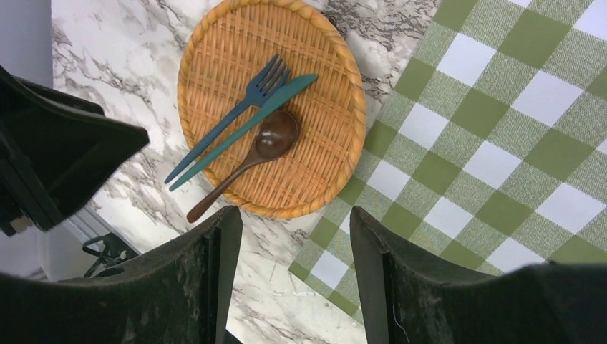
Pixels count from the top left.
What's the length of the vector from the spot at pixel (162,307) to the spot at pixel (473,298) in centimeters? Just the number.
6
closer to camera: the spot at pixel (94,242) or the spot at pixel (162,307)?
spot at pixel (162,307)
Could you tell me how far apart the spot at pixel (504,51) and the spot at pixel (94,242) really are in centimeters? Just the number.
53
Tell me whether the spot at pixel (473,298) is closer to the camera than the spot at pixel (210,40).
yes
